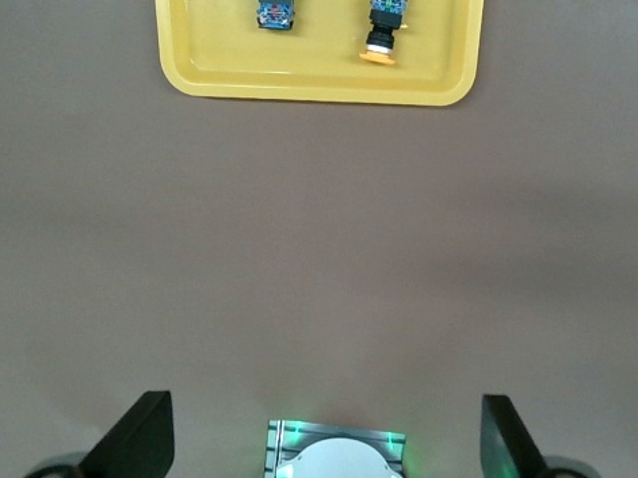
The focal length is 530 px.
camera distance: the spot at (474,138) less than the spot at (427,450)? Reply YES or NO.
YES
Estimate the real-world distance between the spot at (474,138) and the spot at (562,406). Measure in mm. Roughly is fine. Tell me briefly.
Straight line: 398 millimetres.
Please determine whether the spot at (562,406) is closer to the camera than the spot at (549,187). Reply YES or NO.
NO
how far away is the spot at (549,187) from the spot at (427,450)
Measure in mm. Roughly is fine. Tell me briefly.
Just about 410 millimetres.
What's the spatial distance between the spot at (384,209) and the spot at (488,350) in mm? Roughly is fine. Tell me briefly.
Roughly 240 millimetres in a straight line.
